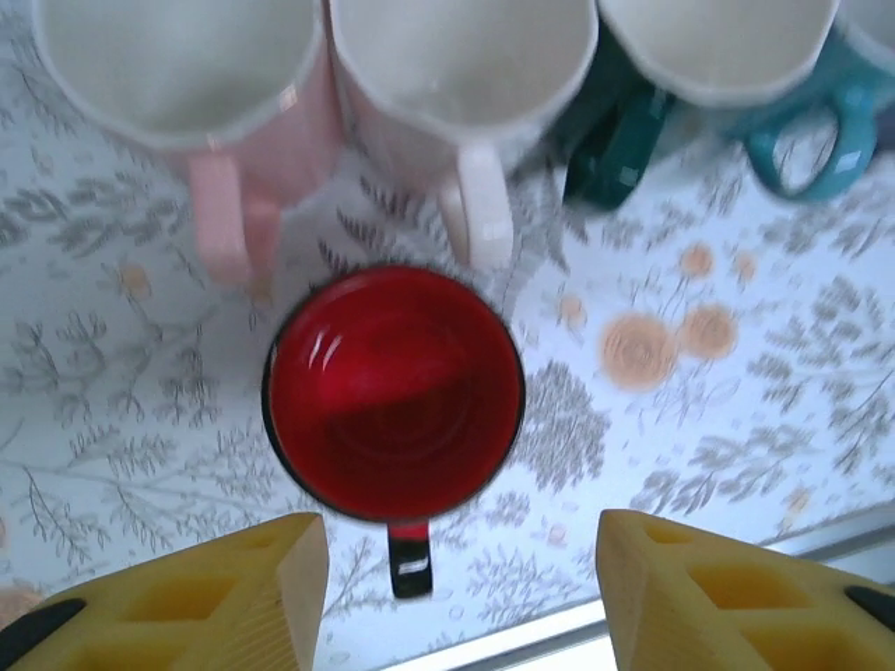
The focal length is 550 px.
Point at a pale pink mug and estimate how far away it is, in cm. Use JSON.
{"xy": [182, 84], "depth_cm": 22.0}
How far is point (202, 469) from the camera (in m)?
0.256
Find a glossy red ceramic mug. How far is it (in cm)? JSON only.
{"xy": [395, 392], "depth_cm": 25.9}
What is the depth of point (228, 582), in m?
0.069
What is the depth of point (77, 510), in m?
0.249
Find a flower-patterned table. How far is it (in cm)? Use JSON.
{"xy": [727, 420], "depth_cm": 28.3}
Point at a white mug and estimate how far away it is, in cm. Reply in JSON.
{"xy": [462, 70], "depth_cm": 25.7}
